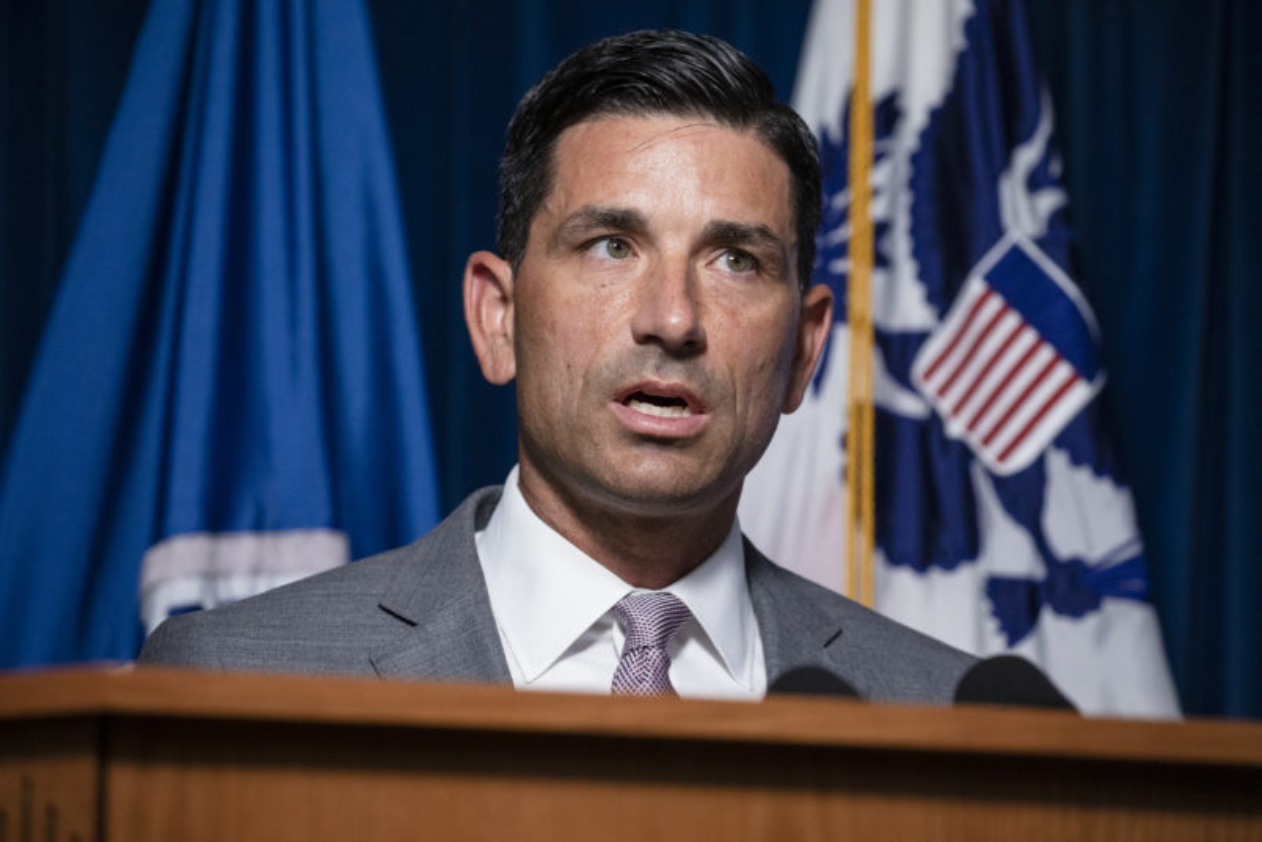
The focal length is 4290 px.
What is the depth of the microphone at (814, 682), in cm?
183.0
